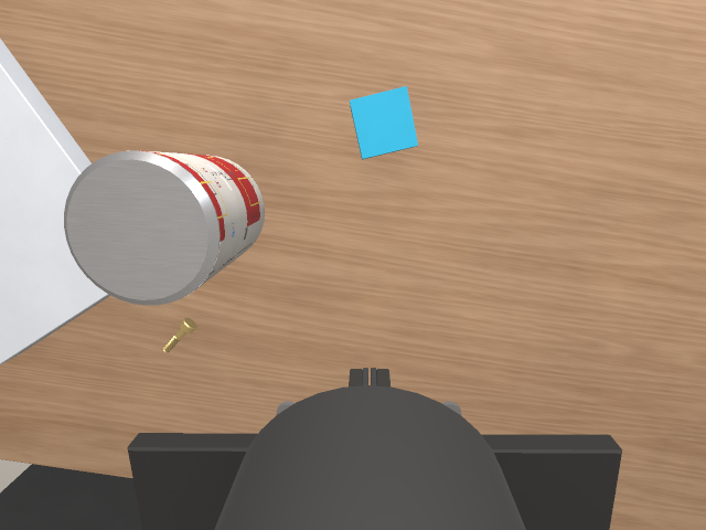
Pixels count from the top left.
gripper line-up move for the can (cm; use signs: + is left and down) = [9.7, -4.1]
fingertip closer (the block at (x=384, y=123) or the bolt) = block
the surface at (x=238, y=382) up/down from approach axis (gripper frame) (cm; positive means down) = 10.3
